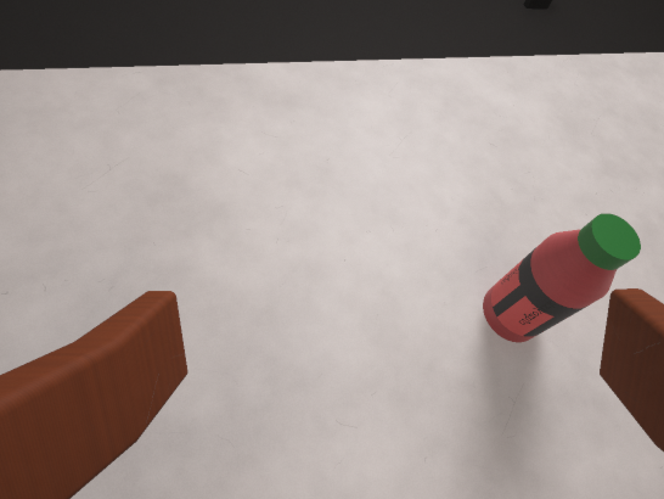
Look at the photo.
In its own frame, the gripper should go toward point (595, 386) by 157 mm right and 151 mm down.
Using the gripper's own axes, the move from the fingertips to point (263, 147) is 107 mm left, 17 mm up and 282 mm forward.
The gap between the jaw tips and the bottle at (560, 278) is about 191 mm.
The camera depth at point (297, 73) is 432 mm.
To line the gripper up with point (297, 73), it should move 89 mm left and 81 mm up.
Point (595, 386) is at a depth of 335 mm.
